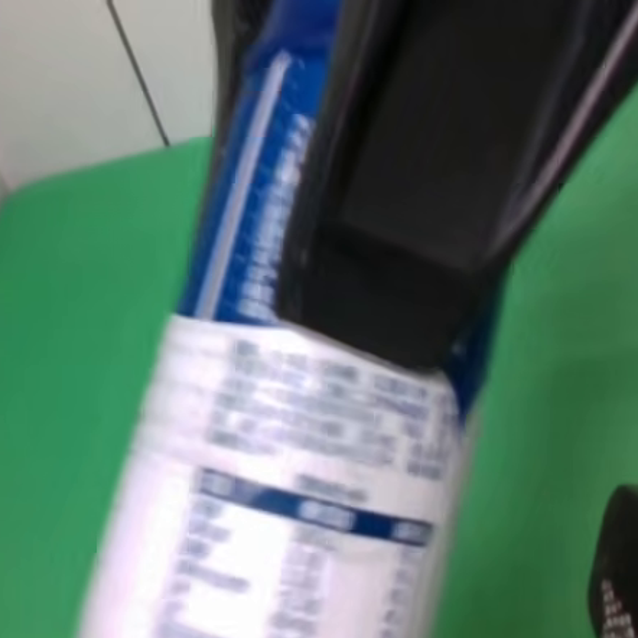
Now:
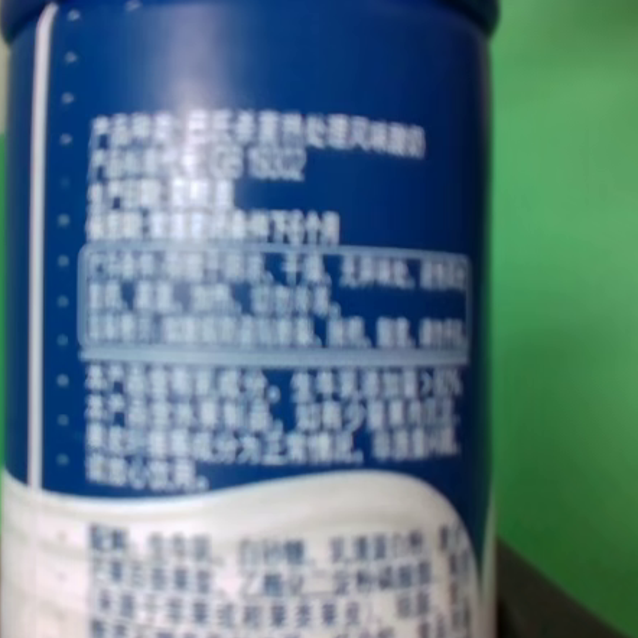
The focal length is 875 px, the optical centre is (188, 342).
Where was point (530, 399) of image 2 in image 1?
[555, 411]
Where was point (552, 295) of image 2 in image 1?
[580, 320]
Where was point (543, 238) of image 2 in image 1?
[575, 270]
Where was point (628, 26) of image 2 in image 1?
out of view
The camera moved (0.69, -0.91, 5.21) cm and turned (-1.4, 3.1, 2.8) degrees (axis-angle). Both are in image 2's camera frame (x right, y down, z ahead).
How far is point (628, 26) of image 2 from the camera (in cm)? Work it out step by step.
Match in image 1: out of view, so can't triangulate
Depth ≈ 46.2 cm
